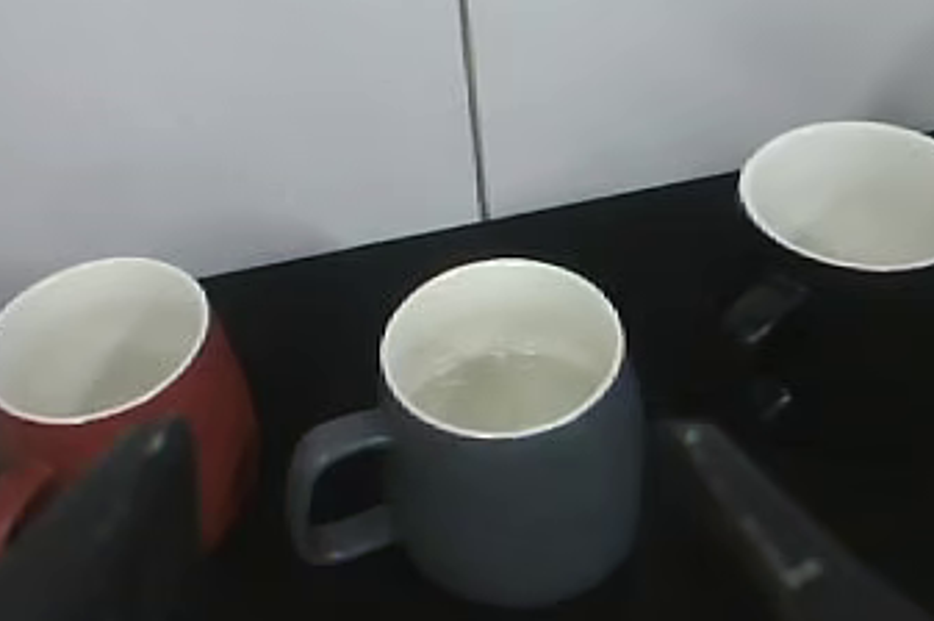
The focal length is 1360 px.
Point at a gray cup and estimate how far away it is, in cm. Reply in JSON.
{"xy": [541, 397], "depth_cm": 48.2}
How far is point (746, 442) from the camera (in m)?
0.50
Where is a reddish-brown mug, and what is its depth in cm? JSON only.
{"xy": [112, 347], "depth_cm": 50.8}
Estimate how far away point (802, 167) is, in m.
0.51
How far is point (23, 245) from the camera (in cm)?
59.7
